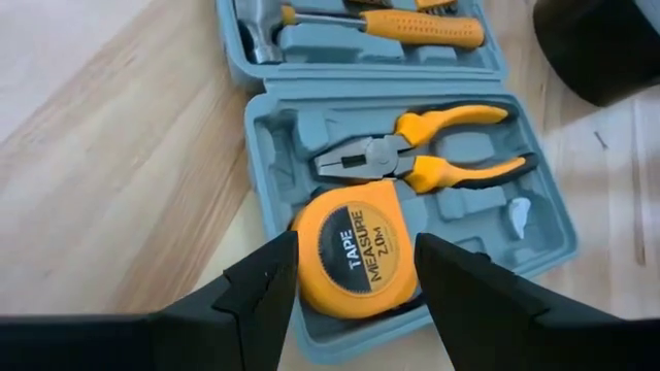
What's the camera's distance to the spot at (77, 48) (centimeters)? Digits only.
15.3
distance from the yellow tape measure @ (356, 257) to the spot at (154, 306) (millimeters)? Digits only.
87
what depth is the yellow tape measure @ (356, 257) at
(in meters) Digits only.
0.150
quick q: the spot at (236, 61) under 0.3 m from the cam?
Yes.
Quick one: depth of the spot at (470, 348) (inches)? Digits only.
3.0
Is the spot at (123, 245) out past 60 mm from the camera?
Yes.
